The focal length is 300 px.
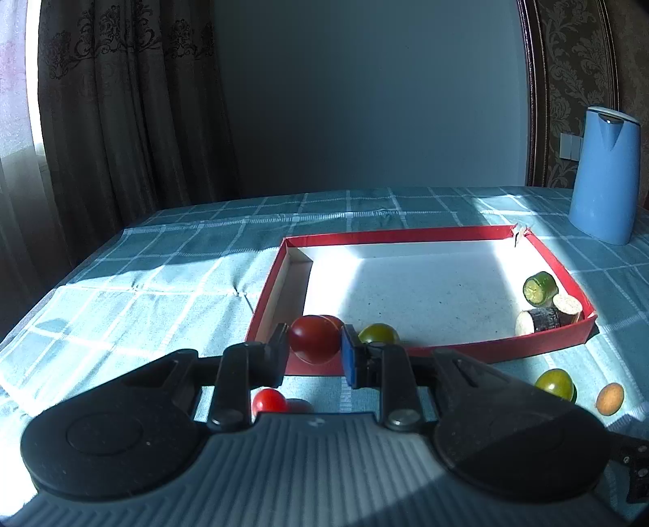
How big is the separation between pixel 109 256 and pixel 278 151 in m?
0.917

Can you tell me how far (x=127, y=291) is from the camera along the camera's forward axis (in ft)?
1.180

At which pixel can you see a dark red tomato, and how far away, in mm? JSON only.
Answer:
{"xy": [314, 339], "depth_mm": 140}

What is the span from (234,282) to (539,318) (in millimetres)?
329

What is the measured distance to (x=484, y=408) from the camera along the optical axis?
0.186 ft

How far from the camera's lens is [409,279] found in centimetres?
32.9

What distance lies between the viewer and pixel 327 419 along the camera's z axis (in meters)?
0.061

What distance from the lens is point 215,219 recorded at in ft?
1.781

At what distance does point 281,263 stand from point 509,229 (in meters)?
0.304

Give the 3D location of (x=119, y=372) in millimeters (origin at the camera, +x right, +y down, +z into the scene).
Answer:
(-191, 111, 231)

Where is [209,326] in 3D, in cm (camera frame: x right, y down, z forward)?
(-10.9, 7.0, 29.0)

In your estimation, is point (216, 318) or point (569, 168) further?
point (569, 168)

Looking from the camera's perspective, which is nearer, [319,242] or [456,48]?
[319,242]

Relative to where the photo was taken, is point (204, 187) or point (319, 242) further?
point (204, 187)

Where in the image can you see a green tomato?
(378,335)

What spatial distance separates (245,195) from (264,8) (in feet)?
2.904

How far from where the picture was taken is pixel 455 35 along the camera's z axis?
2.580ft

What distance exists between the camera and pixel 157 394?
0.064 meters

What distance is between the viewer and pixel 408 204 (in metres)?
0.549

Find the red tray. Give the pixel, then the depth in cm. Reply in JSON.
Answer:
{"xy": [406, 237], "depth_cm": 36.9}
